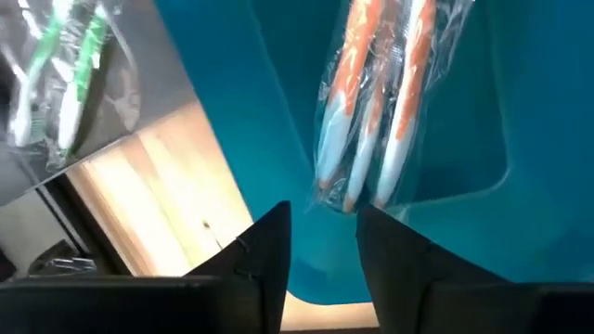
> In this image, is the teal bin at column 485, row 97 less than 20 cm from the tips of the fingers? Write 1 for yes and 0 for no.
1
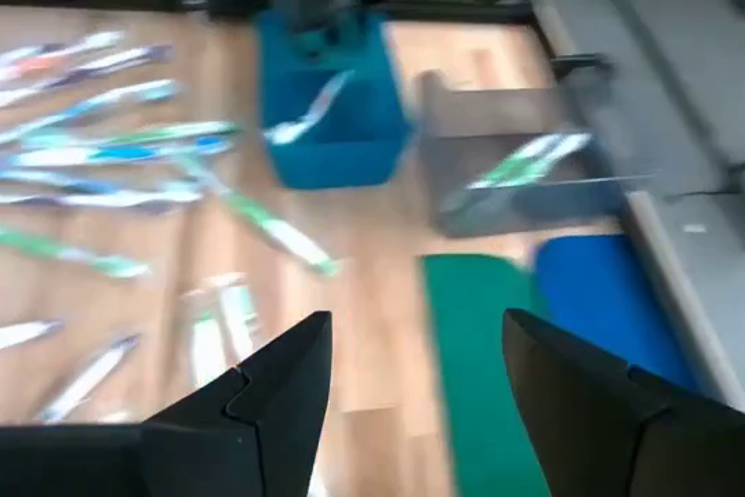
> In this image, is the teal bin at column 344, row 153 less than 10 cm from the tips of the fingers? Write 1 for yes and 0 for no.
0
